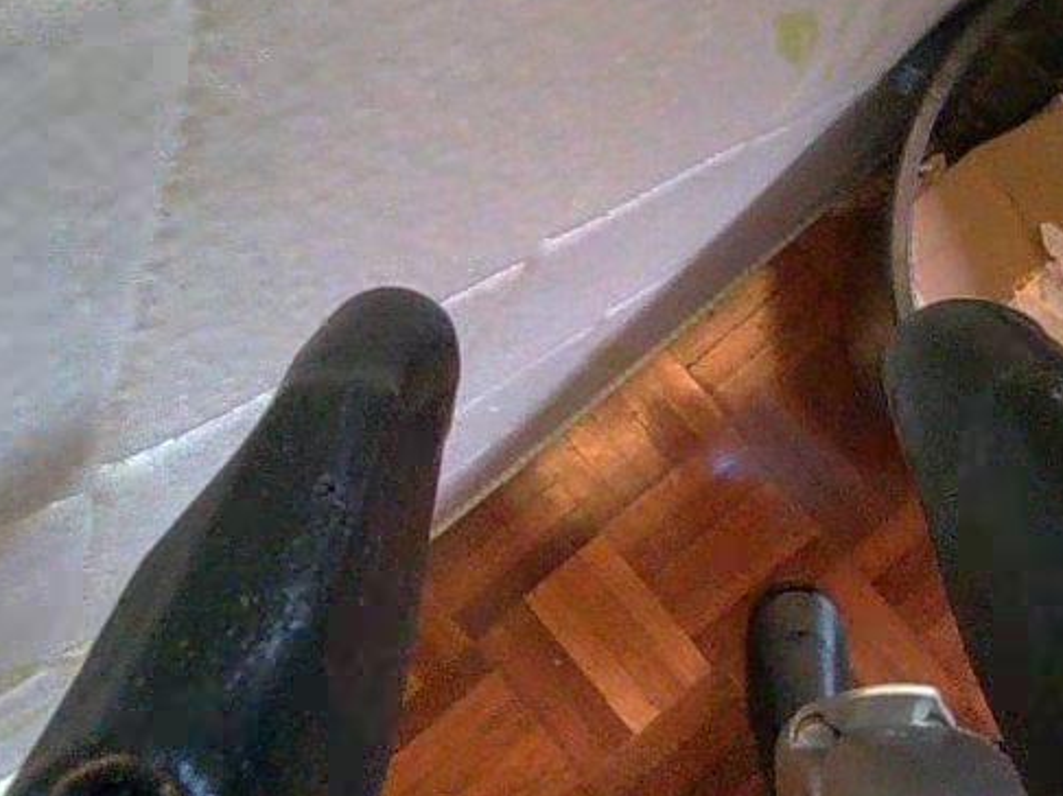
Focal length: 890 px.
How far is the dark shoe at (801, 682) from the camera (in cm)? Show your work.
Actual size ≈ 6.7 cm
Opposite edges: (749, 682), (851, 682)
Size in pixels = 851 − 749 = 102 px
Depth = focal length × actual size ÷ size in pixels = 890 × 6.7 ÷ 102 = 58.5 cm
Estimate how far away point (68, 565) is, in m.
0.17
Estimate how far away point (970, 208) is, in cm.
49.3
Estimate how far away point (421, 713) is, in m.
0.63
